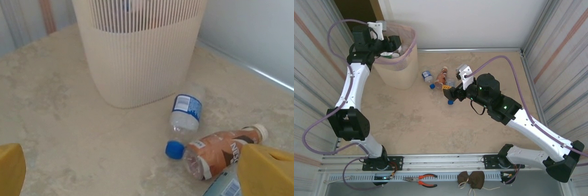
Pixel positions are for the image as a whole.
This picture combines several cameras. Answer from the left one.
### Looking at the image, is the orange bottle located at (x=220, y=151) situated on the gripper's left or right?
right

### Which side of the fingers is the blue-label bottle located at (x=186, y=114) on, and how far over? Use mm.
97 millimetres right

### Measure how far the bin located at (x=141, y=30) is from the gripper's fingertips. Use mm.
about 329 millimetres

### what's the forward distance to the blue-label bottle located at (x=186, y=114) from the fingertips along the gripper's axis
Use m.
about 0.31 metres

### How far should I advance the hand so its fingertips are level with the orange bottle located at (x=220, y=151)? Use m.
about 0.23 metres

